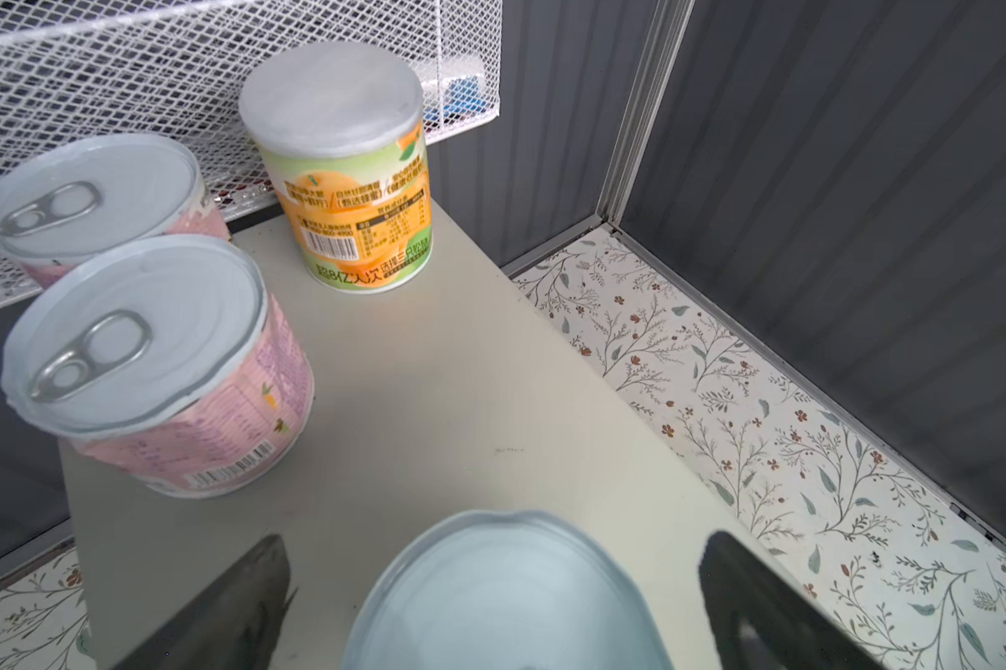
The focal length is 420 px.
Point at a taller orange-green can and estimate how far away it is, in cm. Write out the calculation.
Position in the image: (343, 162)
Edges: (277, 196), (423, 133)
Size in pixels = sqrt((423 - 277)^2 + (196 - 133)^2) = 159 px
Actual size ≈ 7.0 cm
Distance from the camera = focal length * actual size / size in pixels = 420 * 7.0 / 159 = 18.5 cm
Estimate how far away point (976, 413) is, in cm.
51.5
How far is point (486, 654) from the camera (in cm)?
9.6
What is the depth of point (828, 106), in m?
0.498
